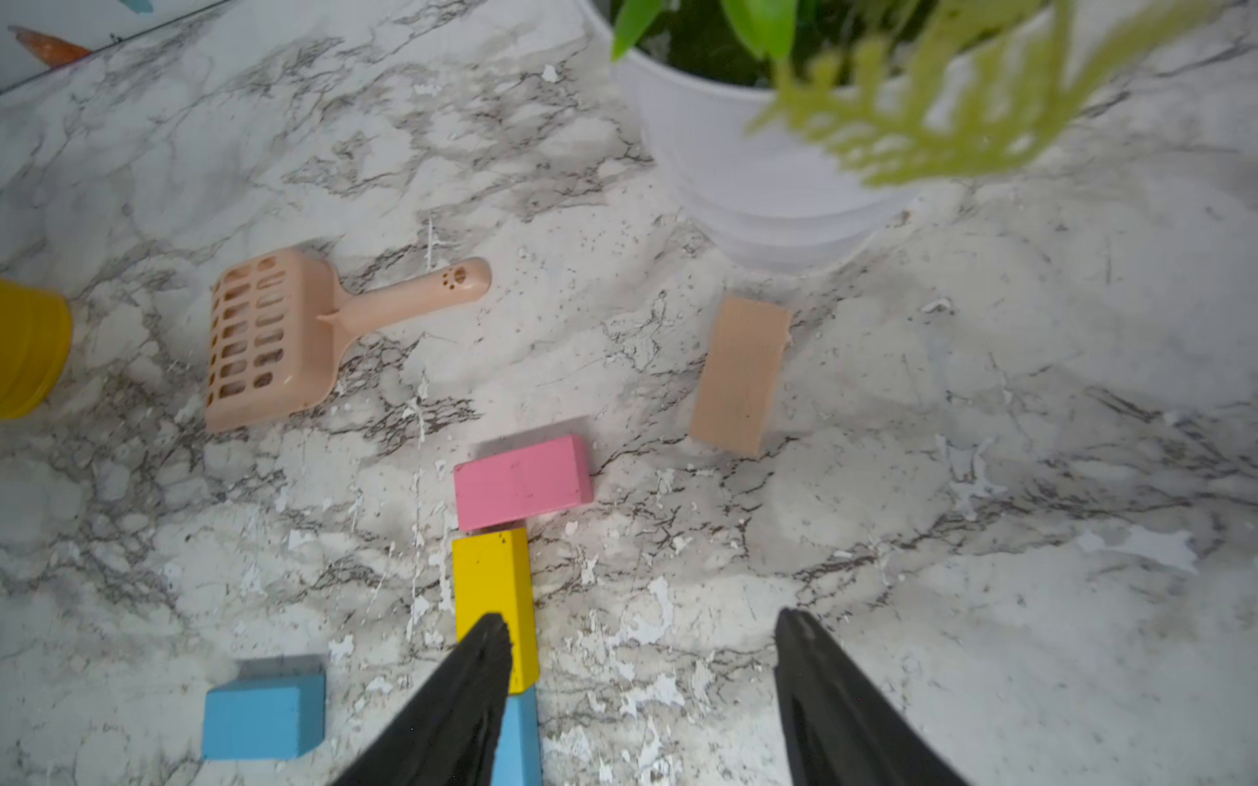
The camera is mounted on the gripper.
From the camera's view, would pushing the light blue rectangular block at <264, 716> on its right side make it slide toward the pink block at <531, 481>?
no
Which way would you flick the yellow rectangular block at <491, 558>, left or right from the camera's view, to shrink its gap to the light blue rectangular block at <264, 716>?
left
